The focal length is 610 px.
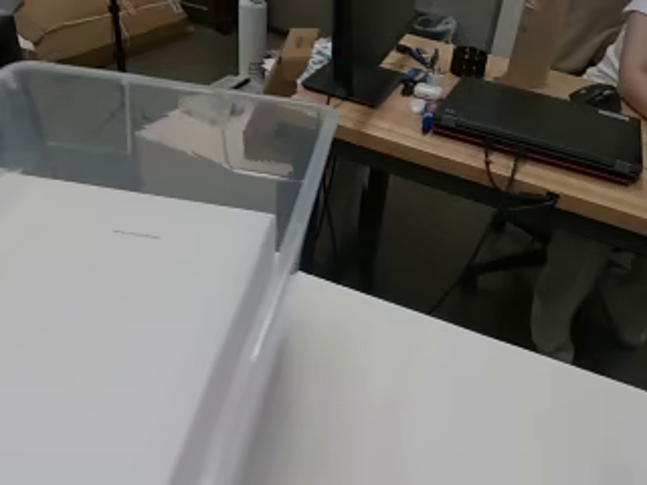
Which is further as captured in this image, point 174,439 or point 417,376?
point 417,376

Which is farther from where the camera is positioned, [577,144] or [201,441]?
[577,144]

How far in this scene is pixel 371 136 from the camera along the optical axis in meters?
1.095

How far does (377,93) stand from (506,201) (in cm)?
34.4

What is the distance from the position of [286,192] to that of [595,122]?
2.639 ft

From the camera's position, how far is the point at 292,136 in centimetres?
51.9

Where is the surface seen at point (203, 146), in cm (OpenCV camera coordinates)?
(-10.8, -8.4, 53.9)

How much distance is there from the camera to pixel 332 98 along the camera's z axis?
1.192m

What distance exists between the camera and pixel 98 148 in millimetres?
555

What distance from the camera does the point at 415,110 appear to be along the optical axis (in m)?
1.177

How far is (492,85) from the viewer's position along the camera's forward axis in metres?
1.219

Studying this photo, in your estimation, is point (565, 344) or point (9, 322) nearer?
point (9, 322)

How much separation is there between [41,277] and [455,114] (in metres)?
0.854

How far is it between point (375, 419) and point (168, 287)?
22.1cm

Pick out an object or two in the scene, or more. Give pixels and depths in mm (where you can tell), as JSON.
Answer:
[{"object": "clear box wall", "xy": [294, 172]}, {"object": "top white box", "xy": [122, 304], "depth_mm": 389}]

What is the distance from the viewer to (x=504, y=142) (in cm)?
107.0

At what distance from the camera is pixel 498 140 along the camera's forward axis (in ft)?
3.517

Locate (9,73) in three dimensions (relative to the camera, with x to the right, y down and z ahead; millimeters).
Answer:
(-262, -140, 511)
